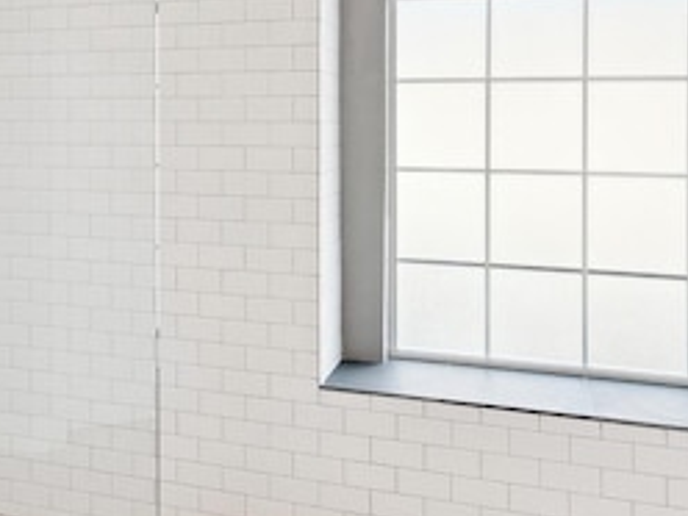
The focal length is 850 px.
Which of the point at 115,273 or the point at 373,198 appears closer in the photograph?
the point at 115,273

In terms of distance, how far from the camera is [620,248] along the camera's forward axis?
2.61 metres

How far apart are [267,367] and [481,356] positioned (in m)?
0.69

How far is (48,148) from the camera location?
1.71 meters

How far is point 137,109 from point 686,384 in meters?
1.81

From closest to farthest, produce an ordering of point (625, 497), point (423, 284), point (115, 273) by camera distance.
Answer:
point (115, 273) < point (625, 497) < point (423, 284)

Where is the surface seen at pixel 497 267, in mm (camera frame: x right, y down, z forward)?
(467, 19, 2698)

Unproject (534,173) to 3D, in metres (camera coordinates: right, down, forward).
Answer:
(0.57, -0.27, 2.63)

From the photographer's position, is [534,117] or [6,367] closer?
[6,367]

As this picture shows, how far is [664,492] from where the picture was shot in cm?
231

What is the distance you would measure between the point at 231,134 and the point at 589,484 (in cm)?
135

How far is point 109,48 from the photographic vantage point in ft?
5.54

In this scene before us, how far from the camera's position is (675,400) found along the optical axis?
250cm

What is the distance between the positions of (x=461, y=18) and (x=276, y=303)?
105cm

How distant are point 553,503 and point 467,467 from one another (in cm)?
23

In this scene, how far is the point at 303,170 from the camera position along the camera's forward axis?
7.91 ft

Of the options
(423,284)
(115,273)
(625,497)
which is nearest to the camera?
(115,273)

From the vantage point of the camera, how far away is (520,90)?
8.55 feet

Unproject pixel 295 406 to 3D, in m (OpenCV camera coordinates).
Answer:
(-0.15, 0.42, 2.50)

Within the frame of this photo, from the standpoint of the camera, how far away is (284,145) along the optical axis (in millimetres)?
2412

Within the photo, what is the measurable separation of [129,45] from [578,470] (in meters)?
1.58

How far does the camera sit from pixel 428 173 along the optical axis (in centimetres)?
270
